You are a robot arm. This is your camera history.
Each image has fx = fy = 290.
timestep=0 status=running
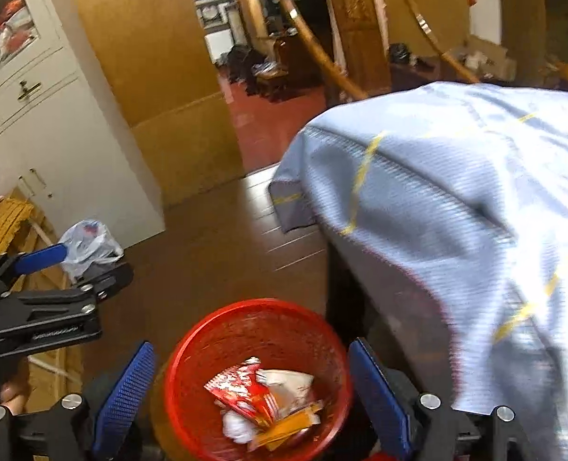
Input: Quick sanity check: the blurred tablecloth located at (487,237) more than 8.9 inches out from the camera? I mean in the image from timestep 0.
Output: Nope.
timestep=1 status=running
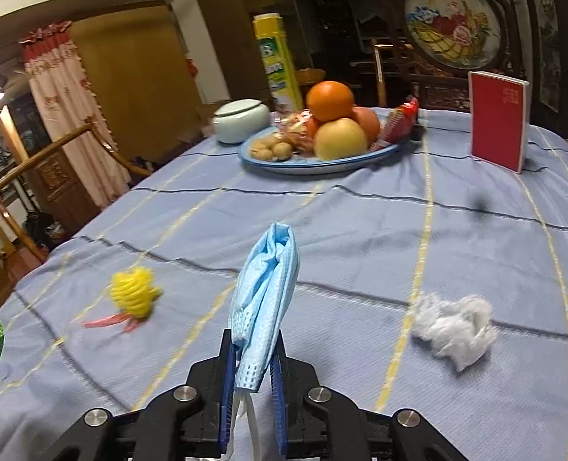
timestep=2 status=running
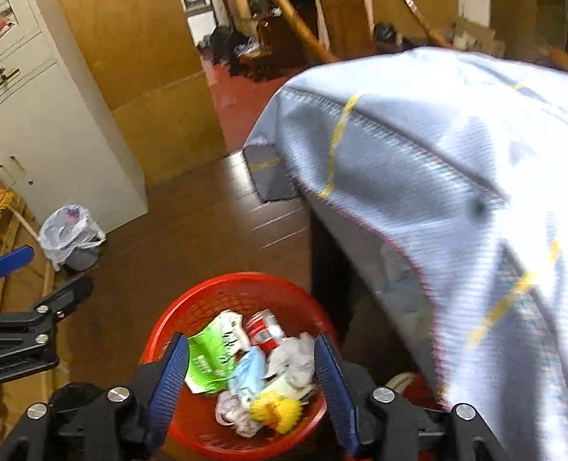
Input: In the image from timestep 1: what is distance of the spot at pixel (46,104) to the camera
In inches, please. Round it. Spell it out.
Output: Forty-seven inches.
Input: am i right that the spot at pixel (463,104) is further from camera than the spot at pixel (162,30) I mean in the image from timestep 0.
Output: Nope.
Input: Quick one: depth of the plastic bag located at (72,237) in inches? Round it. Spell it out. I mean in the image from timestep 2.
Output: Thirty-six inches.
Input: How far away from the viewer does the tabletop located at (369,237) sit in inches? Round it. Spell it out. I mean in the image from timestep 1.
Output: Eleven inches.
